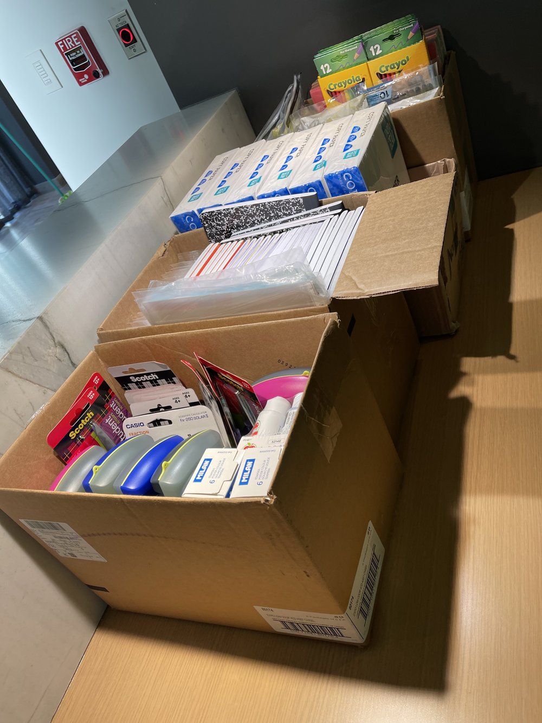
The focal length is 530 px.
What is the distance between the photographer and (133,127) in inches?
79.8

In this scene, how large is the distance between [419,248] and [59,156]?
6.32 feet

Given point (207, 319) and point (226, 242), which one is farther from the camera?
point (226, 242)

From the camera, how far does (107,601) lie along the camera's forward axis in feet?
3.35

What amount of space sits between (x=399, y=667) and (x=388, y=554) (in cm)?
18

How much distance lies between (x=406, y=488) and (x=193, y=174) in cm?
106

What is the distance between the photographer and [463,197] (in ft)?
4.67

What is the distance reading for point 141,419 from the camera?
101 centimetres

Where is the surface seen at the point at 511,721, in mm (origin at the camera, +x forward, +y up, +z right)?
(667, -451, 301)

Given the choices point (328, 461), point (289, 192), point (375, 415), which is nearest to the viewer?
point (328, 461)

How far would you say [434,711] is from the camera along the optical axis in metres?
0.71

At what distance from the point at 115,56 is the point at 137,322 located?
4.19 feet

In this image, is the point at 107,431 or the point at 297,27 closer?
the point at 107,431

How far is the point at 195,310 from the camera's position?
100cm

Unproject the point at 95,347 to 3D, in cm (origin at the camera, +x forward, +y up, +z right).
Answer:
(102, 3, -34)

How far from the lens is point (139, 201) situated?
4.22ft

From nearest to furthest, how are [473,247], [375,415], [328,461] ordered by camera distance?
[328,461] → [375,415] → [473,247]

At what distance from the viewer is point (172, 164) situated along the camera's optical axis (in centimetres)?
144

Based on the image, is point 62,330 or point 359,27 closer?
point 62,330

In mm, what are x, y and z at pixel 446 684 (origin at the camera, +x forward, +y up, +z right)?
(729, -442, 241)

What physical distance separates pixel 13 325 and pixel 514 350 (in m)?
1.00

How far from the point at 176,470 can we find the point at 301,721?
0.41m

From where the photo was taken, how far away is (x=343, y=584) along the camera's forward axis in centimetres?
75
